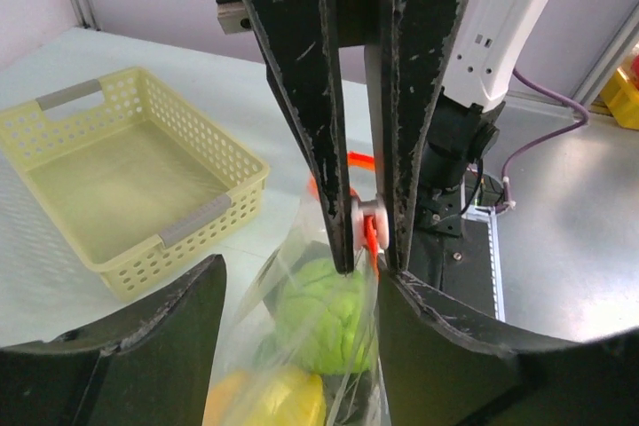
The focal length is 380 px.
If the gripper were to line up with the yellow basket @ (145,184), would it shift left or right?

Left, I think.

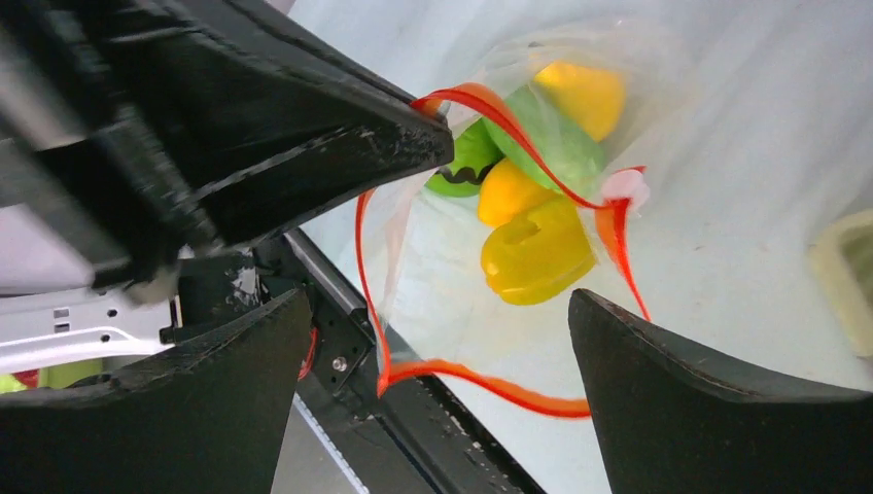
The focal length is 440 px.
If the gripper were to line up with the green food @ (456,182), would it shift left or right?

Right, I think.

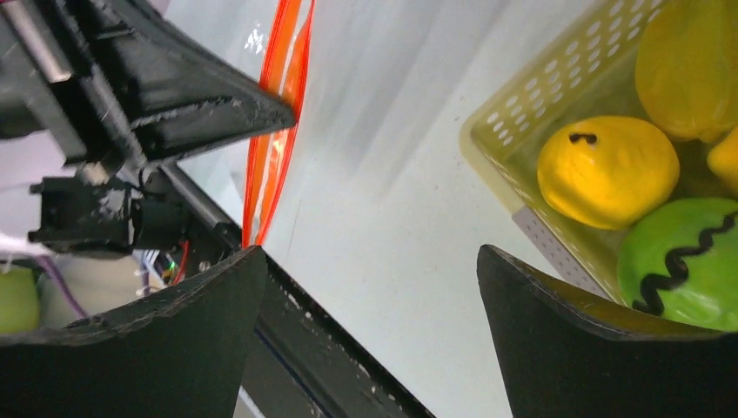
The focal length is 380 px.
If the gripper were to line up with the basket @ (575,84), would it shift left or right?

Right, I think.

